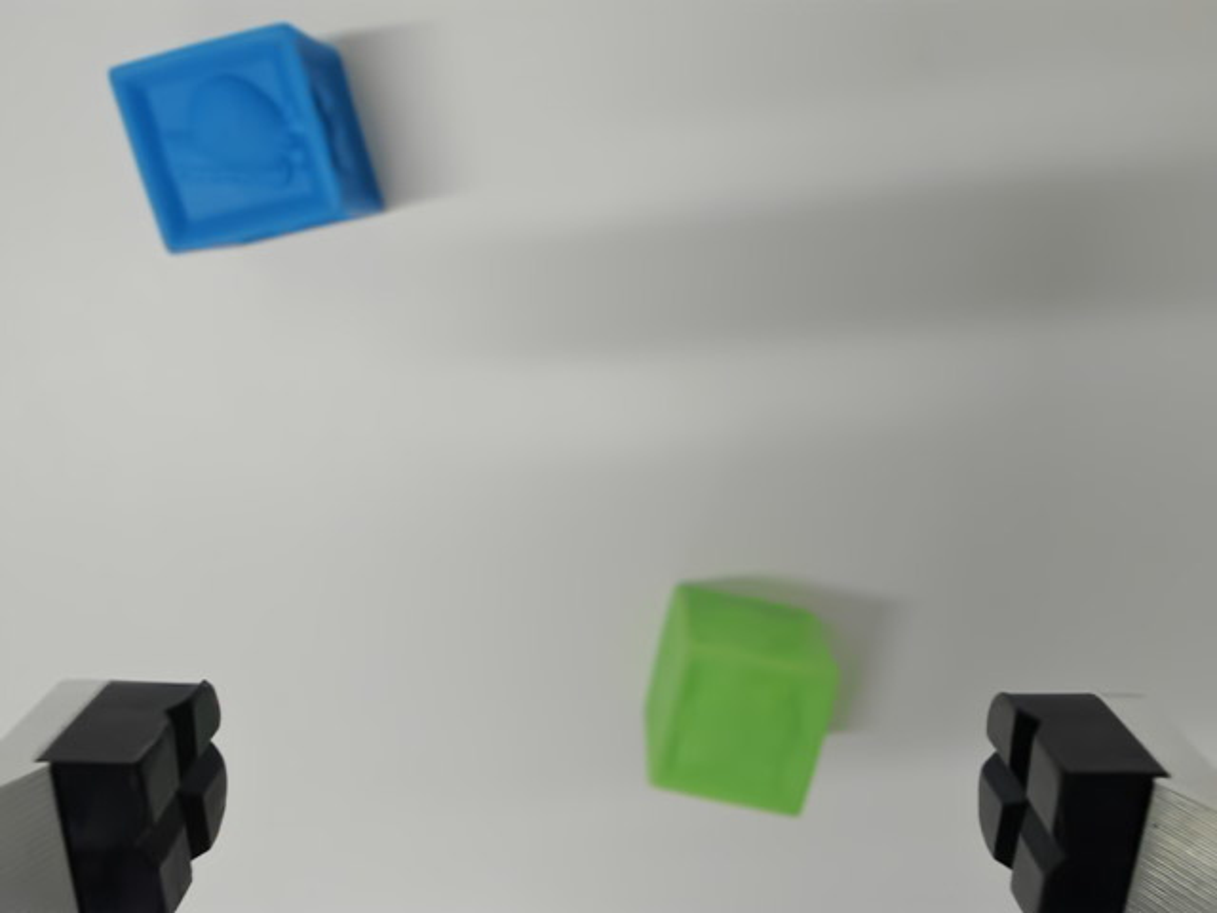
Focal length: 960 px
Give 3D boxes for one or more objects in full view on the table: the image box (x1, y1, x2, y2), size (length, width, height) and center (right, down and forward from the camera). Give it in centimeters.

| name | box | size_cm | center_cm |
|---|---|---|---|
| blue block | [110, 25, 384, 251] | [5.7, 5.4, 5.0] | [-10.7, -9.6, 30.4] |
| green block | [647, 584, 839, 814] | [5.7, 5.5, 5.4] | [4.4, 8.2, 34.1] |

